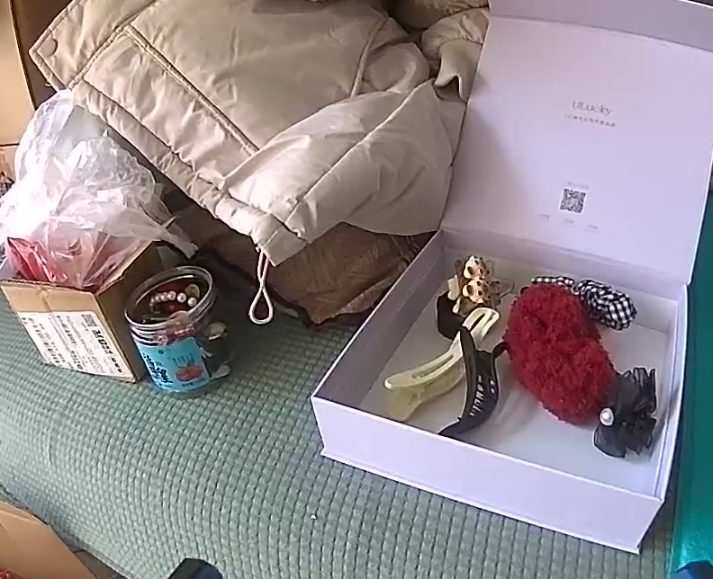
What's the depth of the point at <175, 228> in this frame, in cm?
Somewhere near 46.1 cm.
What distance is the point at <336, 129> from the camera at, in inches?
Maybe 15.9 in.
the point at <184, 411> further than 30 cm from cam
yes
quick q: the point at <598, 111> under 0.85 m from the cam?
yes
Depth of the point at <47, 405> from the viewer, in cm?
Around 45.7 cm.
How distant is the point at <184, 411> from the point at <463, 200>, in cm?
29.5 cm or so.
